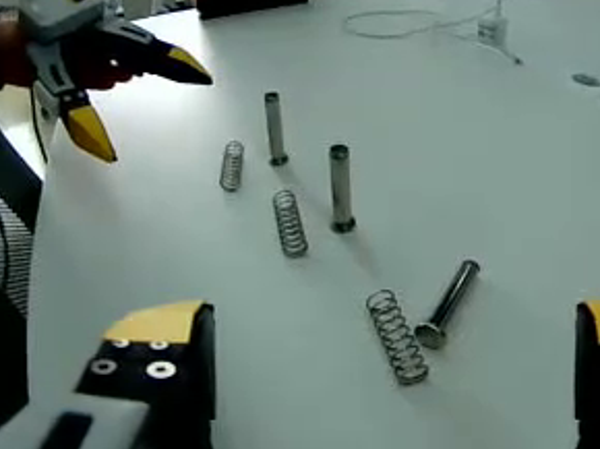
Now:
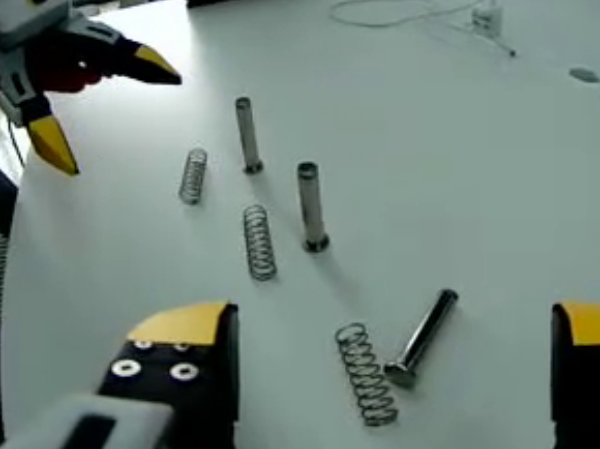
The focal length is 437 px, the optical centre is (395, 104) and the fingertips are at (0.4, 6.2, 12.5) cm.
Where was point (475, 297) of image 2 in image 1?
[495, 272]
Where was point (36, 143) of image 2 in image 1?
[72, 132]
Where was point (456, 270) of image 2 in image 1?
[477, 249]
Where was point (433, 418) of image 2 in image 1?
[460, 379]
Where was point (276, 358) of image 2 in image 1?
[307, 327]
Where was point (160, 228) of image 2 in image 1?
[195, 213]
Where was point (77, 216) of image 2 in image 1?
[110, 202]
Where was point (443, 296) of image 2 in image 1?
[466, 266]
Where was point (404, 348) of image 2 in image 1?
[433, 309]
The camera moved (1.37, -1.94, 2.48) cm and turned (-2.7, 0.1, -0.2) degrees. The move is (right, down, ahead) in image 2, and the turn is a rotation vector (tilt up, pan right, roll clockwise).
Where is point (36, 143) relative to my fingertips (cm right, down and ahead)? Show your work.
Same point in image 1: (72, 132)
Lens distortion: too large to triangulate
Depth by eye ≈ 21.0 cm
Right of the camera ≈ -23.2 cm
Down from the camera ≈ 2.5 cm
Offset = (right, down, depth) - fingertips = (-23.2, 2.5, 21.0) - (0.4, 6.2, 12.5) = (-23.6, -3.7, 8.5) cm
Between the fingers? no
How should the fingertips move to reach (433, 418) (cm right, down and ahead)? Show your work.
Same point in image 1: (460, 379)
Lens distortion: too large to triangulate
Depth by eye ≈ 15.5 cm
Right of the camera ≈ 1.6 cm
Down from the camera ≈ 13.8 cm
Offset = (right, down, depth) - fingertips = (1.6, 13.8, 15.5) - (0.4, 6.2, 12.5) = (1.2, 7.6, 3.0) cm
Between the fingers? no
